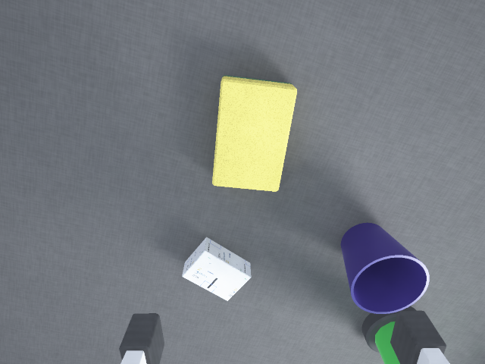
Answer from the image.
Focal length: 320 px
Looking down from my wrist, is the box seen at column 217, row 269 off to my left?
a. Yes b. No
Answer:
a
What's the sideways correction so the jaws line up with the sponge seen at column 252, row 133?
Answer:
left 0.4cm
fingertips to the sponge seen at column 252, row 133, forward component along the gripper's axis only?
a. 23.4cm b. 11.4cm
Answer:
a
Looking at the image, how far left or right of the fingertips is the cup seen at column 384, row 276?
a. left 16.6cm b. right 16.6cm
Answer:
b
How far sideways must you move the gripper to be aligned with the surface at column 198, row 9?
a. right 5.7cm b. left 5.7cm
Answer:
b
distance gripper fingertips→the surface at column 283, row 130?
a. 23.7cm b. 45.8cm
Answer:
a
